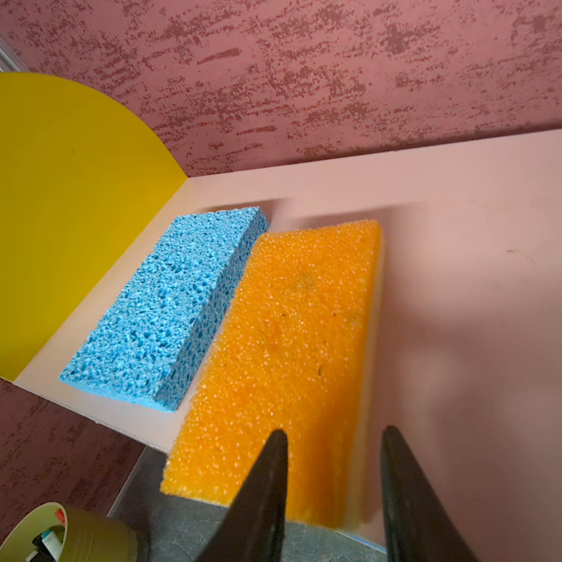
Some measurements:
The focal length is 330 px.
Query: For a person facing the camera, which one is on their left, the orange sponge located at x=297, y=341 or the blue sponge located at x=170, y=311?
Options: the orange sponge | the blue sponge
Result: the orange sponge
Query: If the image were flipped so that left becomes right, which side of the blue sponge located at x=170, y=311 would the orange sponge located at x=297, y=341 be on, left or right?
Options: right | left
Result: left
